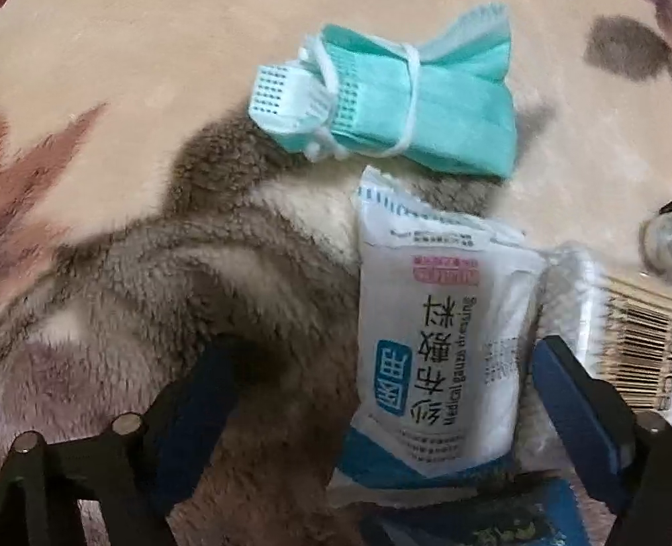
### Which one's further back, point (x=598, y=326) or point (x=151, y=110)?
Options: point (x=151, y=110) | point (x=598, y=326)
point (x=151, y=110)

### Where along the depth axis is point (x=91, y=235), counting from the camera?
Options: 12.5 cm | 6.7 cm
12.5 cm

### camera to point (x=145, y=250) distance pls
Options: 26.8 cm | 12.3 cm
12.3 cm

### Measure how much further back point (x=232, y=254) is relative to point (x=520, y=301).
2.5 cm.

### How much is the distance from point (x=109, y=137) to point (x=151, y=110)?
Options: 3.8 cm | 2.2 cm
2.2 cm

### Check whether the distance from the camera to point (x=109, y=137) is below 9 cm.
Options: Yes | No
No

### Kindly provide the distance between point (x=598, y=326) and point (x=520, y=301).
2.3 cm.

